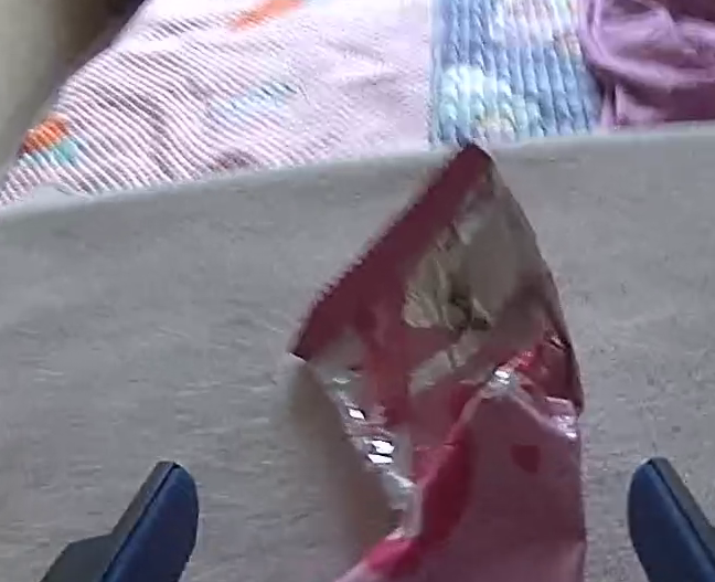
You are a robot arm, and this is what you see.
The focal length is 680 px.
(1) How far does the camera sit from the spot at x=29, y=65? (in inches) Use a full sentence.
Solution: From where the picture was taken, the spot at x=29, y=65 is about 76.8 inches away.
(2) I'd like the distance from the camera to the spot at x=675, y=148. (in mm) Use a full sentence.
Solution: The spot at x=675, y=148 has a depth from the camera of 216 millimeters.
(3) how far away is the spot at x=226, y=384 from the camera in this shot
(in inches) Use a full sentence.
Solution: The distance from the camera to the spot at x=226, y=384 is 7.2 inches.
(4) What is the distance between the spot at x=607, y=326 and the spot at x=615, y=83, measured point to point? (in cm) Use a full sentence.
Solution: The real-world distance between the spot at x=607, y=326 and the spot at x=615, y=83 is approximately 68.2 centimeters.
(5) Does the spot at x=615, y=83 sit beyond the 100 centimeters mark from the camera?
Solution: Nope.
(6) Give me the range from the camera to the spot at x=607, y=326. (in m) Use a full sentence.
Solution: The distance from the camera to the spot at x=607, y=326 is 0.175 meters.
